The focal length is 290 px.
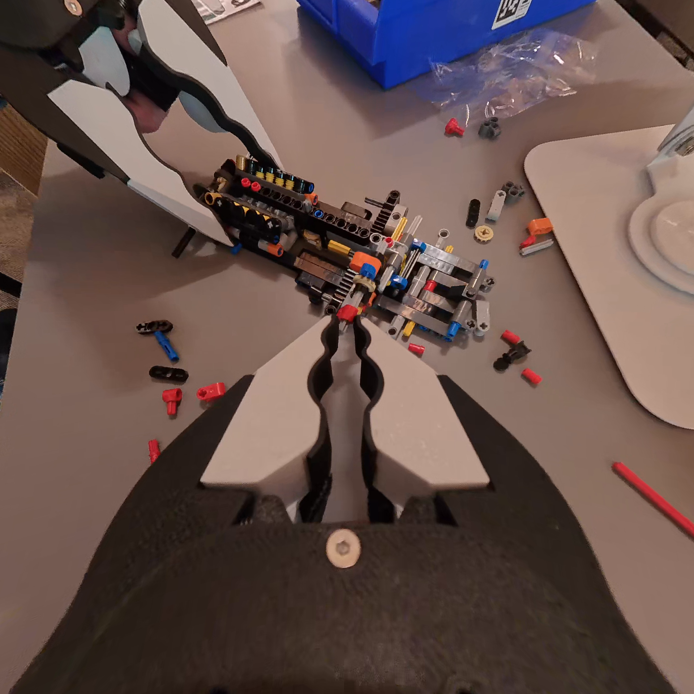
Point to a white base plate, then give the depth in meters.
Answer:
(586, 262), 0.198 meters

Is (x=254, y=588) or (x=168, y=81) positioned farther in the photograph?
(x=168, y=81)

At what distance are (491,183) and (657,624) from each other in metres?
0.276

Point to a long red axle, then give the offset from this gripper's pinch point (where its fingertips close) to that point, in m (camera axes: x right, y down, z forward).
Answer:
(653, 499), offset (0.156, 0.093, -0.004)

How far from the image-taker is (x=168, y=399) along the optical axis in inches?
6.80

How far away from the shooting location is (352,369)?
0.183m

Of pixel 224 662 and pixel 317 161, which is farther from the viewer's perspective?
pixel 317 161

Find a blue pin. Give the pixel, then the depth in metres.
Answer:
(165, 345), 0.186 metres

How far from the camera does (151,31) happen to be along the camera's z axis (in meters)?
0.149

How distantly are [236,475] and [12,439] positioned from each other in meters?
0.209

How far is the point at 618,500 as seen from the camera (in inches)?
6.01

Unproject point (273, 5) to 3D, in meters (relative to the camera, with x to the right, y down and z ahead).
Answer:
(-0.083, -0.385, 0.328)

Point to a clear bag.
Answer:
(507, 71)

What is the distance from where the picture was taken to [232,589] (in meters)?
0.045

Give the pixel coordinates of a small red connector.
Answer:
(347, 312)

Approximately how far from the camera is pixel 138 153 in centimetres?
15.8

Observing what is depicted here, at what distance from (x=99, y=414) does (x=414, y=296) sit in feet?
0.685

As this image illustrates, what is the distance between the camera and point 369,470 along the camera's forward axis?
0.246 ft

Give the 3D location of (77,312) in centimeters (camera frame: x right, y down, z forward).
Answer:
(-18.8, -2.4, 20.3)

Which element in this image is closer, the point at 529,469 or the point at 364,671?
the point at 364,671

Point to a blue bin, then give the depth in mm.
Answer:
(432, 34), 246 mm

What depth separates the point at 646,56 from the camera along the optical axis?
0.274 m

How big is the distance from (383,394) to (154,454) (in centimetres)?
14.8
